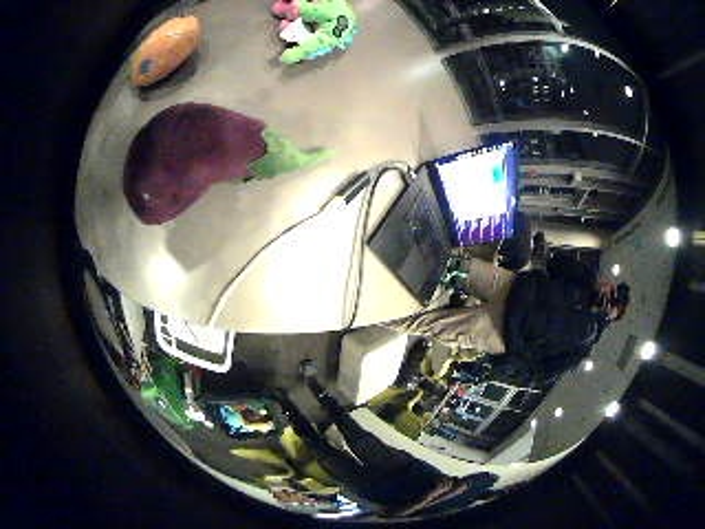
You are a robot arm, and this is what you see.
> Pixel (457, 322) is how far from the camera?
24.5 in.
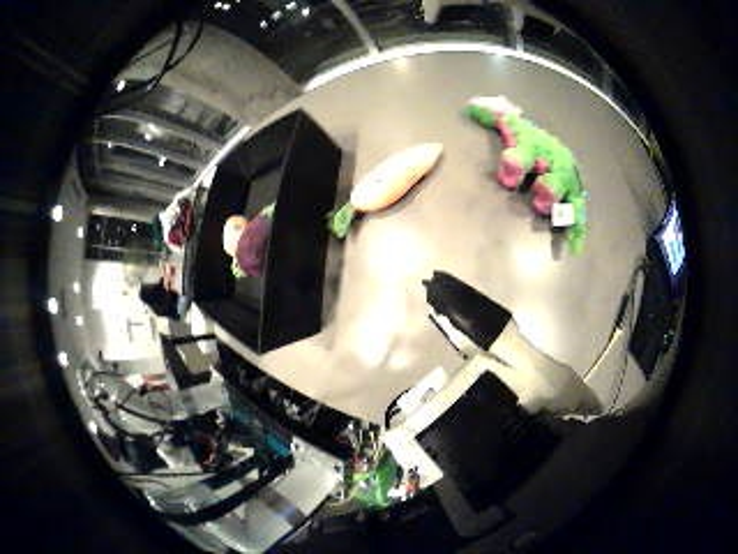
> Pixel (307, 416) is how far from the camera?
14.7 in.
